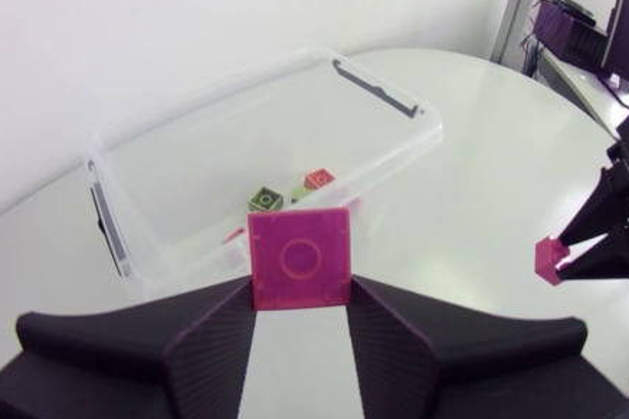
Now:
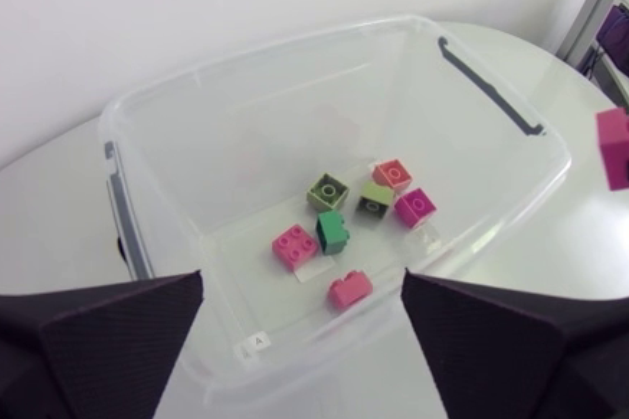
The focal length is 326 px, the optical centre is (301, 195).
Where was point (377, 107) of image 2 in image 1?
[297, 126]
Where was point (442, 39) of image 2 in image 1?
[335, 61]
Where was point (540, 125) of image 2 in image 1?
[416, 106]
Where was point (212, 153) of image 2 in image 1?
[166, 172]
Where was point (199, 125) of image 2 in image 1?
[154, 150]
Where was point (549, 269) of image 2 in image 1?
[486, 241]
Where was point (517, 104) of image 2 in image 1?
[399, 96]
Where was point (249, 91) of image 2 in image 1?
[187, 122]
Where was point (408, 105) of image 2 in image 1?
[322, 121]
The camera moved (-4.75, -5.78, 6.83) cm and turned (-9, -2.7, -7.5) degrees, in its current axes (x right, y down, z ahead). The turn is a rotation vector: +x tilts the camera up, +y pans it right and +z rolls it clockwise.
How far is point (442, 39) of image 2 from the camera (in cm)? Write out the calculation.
Match in image 1: (335, 61)
Lens distortion: too large to triangulate
Depth ≈ 24.6 cm
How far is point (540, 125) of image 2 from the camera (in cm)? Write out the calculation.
Match in image 1: (416, 106)
Lens distortion: too large to triangulate
Depth ≈ 19.7 cm
